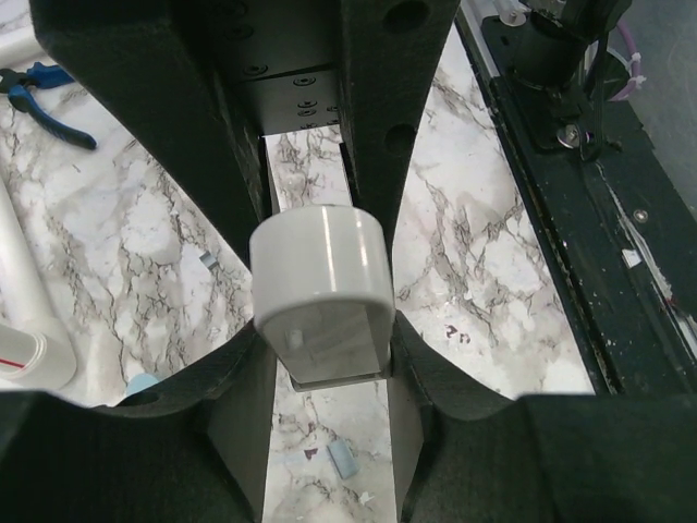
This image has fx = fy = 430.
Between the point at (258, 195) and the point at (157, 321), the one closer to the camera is the point at (258, 195).
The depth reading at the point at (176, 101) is 80 millimeters.
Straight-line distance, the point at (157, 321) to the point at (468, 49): 427 millimeters.
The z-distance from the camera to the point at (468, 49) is 474 millimeters.
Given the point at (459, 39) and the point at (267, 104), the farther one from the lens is the point at (459, 39).
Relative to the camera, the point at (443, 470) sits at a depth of 58 millimeters.
